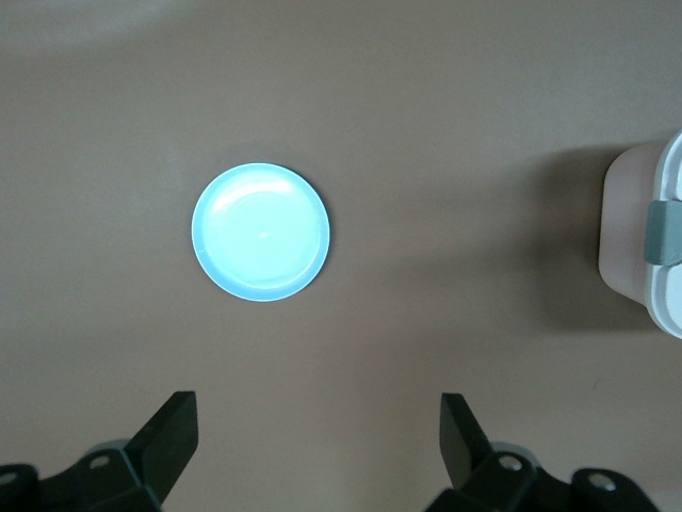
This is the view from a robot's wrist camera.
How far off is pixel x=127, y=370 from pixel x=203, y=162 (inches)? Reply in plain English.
Taking depth into account, pixel x=203, y=162 and pixel x=127, y=370 are 12.9 in apart.
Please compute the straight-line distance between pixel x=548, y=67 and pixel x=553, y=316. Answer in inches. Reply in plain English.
The vector from pixel x=548, y=67 to pixel x=553, y=316 has a length of 13.2 in.
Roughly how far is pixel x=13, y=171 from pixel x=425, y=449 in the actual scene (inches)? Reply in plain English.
In the real scene, pixel x=13, y=171 and pixel x=425, y=449 are separated by 28.0 in, point to point.
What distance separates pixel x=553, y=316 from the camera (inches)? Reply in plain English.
The picture puts pixel x=553, y=316 at a depth of 23.1 in.
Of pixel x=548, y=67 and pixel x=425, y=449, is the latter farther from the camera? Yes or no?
Yes.
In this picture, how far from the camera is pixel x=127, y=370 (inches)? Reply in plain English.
From the viewpoint of this photo, pixel x=127, y=370 is 24.1 in away.
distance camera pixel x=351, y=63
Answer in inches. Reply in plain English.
From the viewpoint of this photo, pixel x=351, y=63 is 21.0 in away.
